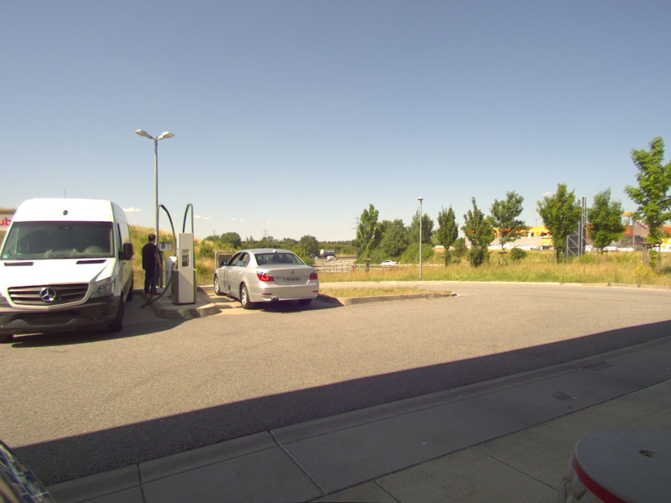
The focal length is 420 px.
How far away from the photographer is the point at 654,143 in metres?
19.8

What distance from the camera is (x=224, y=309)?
1004 centimetres

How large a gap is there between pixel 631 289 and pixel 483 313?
9.62 metres

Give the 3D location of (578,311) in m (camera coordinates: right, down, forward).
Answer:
(5.47, 1.30, 9.40)

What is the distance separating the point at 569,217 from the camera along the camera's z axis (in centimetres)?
2637

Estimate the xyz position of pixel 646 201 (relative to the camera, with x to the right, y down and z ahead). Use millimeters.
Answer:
(15042, -2355, 20162)

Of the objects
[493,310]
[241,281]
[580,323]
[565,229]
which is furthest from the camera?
[565,229]

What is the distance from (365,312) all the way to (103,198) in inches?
246

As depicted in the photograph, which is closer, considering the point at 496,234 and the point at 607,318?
the point at 607,318

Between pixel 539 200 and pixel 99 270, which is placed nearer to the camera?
pixel 99 270

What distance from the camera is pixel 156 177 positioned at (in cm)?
1446

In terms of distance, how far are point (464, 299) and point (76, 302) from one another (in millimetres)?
9556

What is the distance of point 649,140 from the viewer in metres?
20.0

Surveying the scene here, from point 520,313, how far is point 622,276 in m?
11.2

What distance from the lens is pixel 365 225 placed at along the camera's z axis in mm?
32495

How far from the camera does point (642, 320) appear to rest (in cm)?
827

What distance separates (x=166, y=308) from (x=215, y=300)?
2.32 m

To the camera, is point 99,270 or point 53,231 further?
point 53,231

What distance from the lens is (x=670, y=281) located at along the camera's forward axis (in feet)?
52.5

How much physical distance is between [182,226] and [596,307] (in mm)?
10668

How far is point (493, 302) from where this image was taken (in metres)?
11.2

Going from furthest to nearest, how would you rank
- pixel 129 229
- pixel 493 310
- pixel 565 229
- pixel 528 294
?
pixel 565 229, pixel 528 294, pixel 129 229, pixel 493 310

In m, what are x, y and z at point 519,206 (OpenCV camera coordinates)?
(14.36, -3.38, 32.52)
